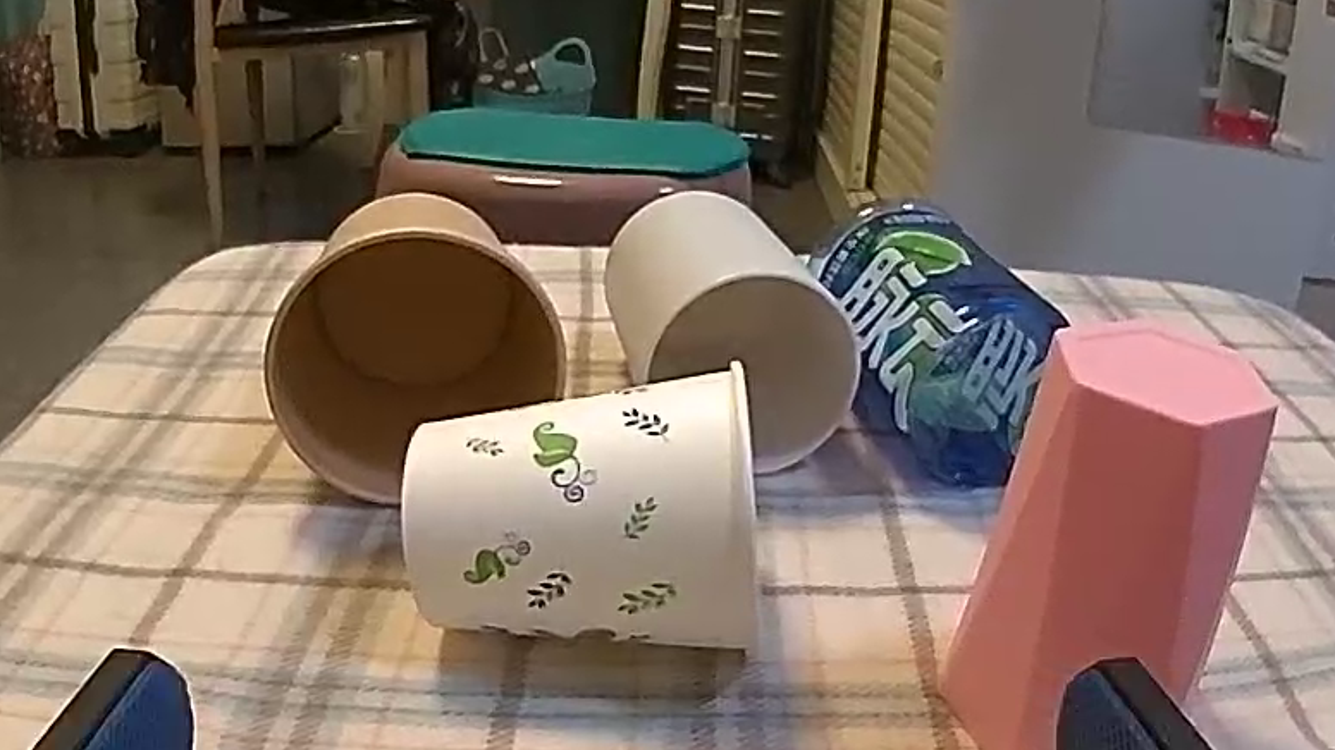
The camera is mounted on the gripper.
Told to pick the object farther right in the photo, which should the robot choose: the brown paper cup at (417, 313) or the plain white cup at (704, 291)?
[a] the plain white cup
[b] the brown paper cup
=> [a]
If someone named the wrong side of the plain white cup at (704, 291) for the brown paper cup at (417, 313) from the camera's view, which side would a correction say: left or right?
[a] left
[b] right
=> [a]
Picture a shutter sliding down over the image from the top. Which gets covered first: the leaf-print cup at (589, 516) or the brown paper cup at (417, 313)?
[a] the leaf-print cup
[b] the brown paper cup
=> [b]
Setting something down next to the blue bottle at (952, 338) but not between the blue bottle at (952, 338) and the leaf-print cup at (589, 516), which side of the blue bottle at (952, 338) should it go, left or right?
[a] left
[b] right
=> [b]
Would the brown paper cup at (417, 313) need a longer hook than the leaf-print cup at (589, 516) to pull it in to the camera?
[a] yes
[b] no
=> [a]
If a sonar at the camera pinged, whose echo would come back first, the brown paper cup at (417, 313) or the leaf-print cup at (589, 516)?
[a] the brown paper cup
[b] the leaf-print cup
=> [b]
